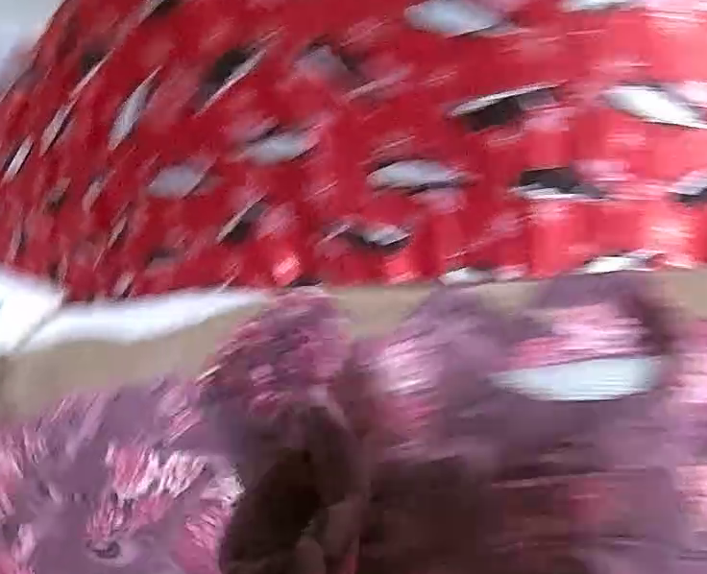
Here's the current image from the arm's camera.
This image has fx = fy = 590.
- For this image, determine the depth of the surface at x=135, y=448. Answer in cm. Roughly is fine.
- 22 centimetres
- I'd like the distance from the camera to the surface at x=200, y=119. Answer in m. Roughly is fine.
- 0.37 metres
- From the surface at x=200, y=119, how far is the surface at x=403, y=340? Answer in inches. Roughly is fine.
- 9 inches
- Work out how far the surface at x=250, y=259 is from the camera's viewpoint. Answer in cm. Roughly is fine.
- 42 centimetres
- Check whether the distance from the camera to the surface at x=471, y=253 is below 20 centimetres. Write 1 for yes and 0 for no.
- 0
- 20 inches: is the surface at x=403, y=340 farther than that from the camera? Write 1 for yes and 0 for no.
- 0
